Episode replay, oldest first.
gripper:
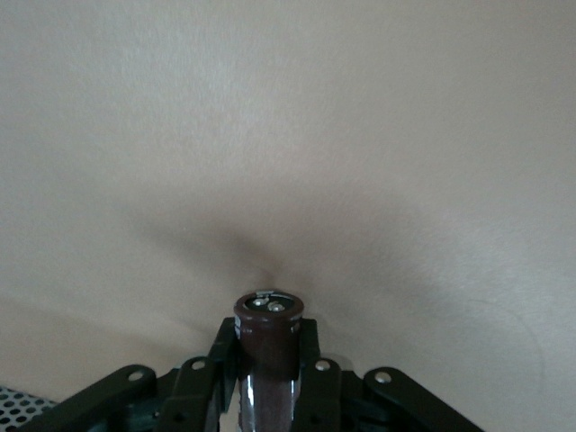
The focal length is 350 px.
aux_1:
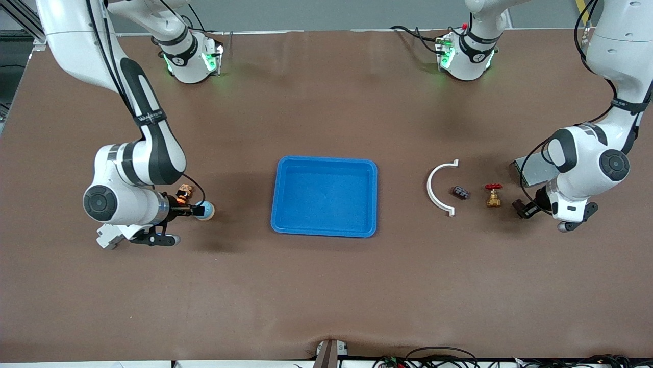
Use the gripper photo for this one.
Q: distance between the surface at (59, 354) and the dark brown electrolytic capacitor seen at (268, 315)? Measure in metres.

The surface at (59, 354) and the dark brown electrolytic capacitor seen at (268, 315) sit about 0.117 metres from each other.

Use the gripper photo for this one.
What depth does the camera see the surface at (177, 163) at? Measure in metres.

The surface at (177, 163) lies at roughly 0.161 metres from the camera.

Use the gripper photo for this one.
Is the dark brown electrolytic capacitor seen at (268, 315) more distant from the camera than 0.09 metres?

Yes

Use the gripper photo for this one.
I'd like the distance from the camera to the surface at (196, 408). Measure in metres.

The distance between the camera and the surface at (196, 408) comes out to 0.089 metres.

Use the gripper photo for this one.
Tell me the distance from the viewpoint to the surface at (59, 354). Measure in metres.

The camera is separated from the surface at (59, 354) by 0.172 metres.

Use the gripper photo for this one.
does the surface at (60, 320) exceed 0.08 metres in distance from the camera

Yes

